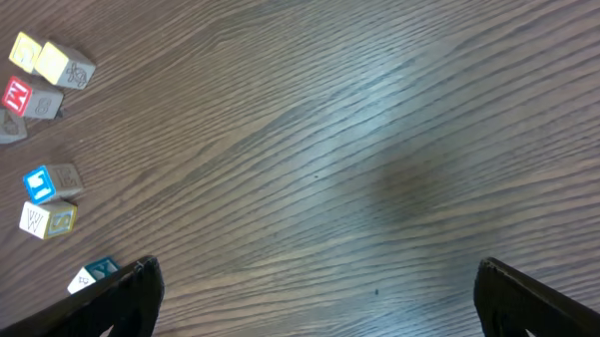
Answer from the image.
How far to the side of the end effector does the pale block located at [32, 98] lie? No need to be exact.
27 cm to the left

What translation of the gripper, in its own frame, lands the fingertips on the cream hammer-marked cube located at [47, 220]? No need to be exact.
26 cm to the left, 11 cm down, 18 cm forward

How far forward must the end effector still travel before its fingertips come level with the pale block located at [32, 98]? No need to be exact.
23 cm

